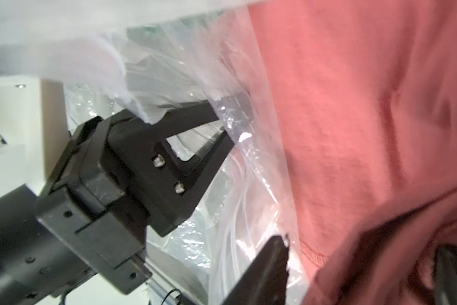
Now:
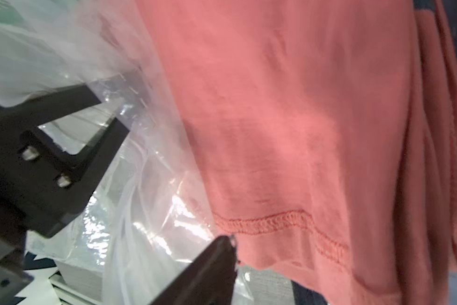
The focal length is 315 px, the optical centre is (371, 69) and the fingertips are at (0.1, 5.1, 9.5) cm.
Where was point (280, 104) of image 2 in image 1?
[384, 152]
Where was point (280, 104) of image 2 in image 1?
[384, 152]
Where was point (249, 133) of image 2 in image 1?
[348, 173]
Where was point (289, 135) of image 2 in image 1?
[388, 182]
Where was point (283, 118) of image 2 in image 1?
[385, 165]
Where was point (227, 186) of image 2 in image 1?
[320, 220]
